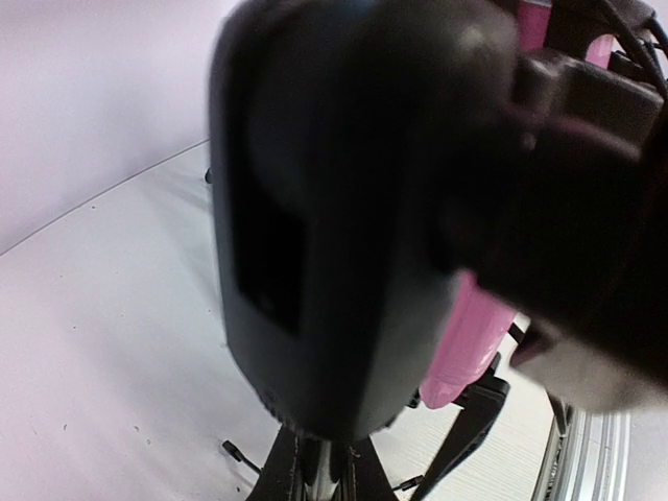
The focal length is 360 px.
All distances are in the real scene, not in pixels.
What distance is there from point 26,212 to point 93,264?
6.53 inches

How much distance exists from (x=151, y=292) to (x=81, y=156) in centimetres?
27.5

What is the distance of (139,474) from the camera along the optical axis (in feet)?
0.765

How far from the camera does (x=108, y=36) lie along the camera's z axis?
393mm

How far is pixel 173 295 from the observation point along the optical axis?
0.382m

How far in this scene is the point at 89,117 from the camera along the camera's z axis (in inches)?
17.19

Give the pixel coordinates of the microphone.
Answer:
(470, 334)

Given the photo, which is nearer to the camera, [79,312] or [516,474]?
[516,474]

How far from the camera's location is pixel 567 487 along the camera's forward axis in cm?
24.4

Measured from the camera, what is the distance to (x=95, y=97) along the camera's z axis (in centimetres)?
43.0

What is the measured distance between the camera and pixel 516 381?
349 millimetres

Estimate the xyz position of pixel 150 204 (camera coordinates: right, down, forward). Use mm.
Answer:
(-263, -61, 495)

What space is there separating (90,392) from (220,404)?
13.6cm

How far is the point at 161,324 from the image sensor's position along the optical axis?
352 mm

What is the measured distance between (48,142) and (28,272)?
0.621 ft

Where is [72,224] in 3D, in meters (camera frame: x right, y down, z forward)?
(-0.373, -0.029, 0.437)

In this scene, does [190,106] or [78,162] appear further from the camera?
[190,106]

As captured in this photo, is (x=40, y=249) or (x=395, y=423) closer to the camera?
(x=395, y=423)
